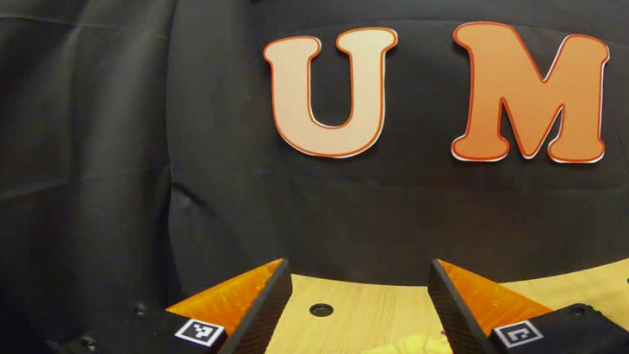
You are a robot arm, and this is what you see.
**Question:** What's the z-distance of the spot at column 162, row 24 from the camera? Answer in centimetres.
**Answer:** 57.8 centimetres.

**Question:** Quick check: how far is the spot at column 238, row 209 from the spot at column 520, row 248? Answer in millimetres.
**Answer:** 742 millimetres.

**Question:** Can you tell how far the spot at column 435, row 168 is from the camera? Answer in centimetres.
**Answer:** 54.4 centimetres.

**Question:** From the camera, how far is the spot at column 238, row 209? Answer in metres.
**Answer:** 0.729 metres.

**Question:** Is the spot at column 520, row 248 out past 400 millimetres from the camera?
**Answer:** Yes.

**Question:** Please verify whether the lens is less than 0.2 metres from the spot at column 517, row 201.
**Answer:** No.

